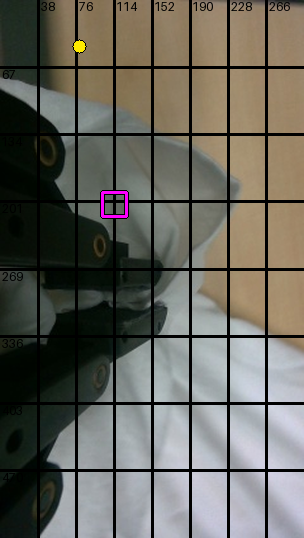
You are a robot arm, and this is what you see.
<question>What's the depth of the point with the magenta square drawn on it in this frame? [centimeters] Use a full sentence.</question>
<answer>The z-distance from the camera to the point with the magenta square drawn on it is 10 cm.</answer>
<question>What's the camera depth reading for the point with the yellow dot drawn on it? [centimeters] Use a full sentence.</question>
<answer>From the viewpoint of this photo, the point with the yellow dot drawn on it is 11 cm away.</answer>
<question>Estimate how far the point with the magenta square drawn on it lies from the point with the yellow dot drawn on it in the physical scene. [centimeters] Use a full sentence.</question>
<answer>The point with the yellow dot drawn on it and the point with the magenta square drawn on it sit about 7 cm from each other.</answer>
